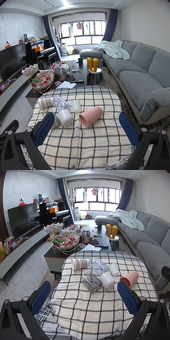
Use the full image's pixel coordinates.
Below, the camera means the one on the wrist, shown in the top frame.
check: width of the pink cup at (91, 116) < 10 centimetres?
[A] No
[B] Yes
B
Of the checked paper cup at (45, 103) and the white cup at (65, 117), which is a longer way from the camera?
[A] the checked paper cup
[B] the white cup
A
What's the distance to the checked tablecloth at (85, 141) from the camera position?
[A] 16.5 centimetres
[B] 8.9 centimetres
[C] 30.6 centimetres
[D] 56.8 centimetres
C
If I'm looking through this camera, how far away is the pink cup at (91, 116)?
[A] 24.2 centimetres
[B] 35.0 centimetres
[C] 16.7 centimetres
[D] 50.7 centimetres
B
